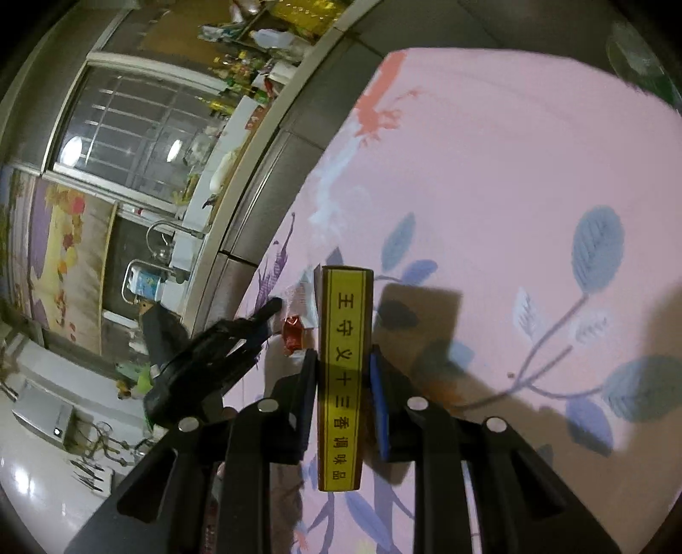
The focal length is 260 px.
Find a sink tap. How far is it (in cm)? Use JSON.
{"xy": [187, 229], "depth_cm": 95.0}
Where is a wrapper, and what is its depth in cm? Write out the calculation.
Position in the image: (294, 330)
Edge pixels: (290, 353), (295, 315)
Apparent size = √((295 − 290)² + (353 − 315)²) = 38 px
Real size ≈ 3.9 cm
Depth = focal length × real size / apparent size = 260 × 3.9 / 38 = 26.7 cm
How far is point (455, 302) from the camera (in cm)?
13.2
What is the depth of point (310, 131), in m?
0.606
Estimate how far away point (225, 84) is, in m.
0.839
